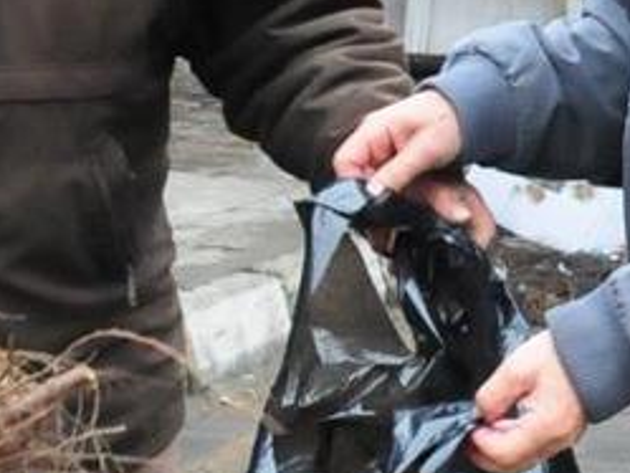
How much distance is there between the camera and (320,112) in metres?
3.44

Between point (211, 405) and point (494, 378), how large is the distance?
15.1ft

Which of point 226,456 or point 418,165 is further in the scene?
point 226,456

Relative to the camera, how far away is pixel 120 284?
11.4ft

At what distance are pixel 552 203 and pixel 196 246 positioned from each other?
3.77 ft

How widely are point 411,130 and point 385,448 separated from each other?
0.39 metres

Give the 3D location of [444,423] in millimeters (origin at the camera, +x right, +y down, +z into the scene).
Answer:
(141, 205, 3081)

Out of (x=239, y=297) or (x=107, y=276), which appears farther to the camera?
(x=239, y=297)

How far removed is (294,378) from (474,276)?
235 mm

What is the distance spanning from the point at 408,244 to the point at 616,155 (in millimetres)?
270

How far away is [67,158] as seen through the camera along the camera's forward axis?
338 centimetres

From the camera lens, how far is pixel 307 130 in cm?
346

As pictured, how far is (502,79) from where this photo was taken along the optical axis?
3.25 meters

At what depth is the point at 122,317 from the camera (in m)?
3.51

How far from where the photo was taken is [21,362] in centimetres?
282

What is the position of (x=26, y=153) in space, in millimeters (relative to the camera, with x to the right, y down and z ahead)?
(-345, -100, 3351)

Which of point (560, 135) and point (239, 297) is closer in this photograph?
point (560, 135)

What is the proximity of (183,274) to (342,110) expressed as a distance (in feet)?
16.5

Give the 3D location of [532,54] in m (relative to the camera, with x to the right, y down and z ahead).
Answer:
(0.25, -0.21, 3.27)

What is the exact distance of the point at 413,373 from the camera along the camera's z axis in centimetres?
315

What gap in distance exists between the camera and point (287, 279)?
334 inches
